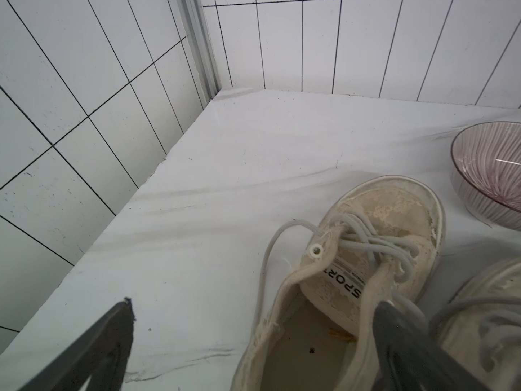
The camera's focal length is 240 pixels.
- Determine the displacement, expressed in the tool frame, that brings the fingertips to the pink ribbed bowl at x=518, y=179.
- right by 266 mm, down by 21 mm, forward by 146 mm
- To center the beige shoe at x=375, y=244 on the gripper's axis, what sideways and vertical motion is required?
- right by 86 mm, down by 22 mm
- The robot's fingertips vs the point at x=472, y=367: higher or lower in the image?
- higher
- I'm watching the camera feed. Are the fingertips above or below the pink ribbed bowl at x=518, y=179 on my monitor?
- below
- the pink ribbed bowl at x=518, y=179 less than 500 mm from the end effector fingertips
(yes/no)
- yes
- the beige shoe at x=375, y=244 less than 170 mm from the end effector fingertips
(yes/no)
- yes
